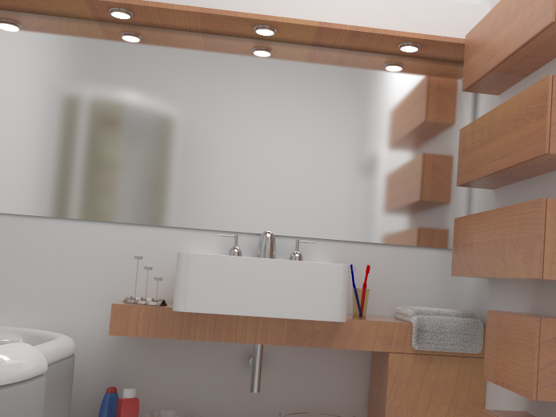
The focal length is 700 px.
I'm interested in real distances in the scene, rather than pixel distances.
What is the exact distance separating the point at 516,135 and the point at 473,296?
38.8 inches

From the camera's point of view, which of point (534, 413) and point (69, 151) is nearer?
point (534, 413)

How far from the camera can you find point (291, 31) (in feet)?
10.2

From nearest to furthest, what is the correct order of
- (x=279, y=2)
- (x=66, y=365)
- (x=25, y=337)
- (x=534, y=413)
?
(x=534, y=413) → (x=66, y=365) → (x=25, y=337) → (x=279, y=2)

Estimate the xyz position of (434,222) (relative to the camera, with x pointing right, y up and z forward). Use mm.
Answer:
(727, -63, 3231)

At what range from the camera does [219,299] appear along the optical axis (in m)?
2.61

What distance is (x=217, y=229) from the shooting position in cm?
317

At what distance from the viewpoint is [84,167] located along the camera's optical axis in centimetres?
315

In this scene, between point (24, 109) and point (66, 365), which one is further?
point (24, 109)

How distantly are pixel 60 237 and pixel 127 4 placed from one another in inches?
40.6

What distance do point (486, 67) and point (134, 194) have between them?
5.21ft

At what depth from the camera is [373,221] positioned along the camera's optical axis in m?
3.21

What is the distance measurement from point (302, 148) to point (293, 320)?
0.84 meters

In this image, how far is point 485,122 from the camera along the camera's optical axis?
8.69ft

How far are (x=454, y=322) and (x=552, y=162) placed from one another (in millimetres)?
866

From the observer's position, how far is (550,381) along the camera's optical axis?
203cm

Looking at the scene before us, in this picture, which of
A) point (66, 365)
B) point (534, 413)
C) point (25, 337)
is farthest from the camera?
point (25, 337)

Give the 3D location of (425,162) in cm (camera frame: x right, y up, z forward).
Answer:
(69, 22, 325)

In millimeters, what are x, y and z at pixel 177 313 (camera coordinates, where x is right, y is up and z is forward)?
(-393, -411, 2779)

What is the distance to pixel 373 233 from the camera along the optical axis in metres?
3.21

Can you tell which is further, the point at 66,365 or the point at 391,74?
the point at 391,74

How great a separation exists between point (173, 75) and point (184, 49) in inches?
5.0

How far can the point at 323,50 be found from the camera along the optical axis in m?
3.27
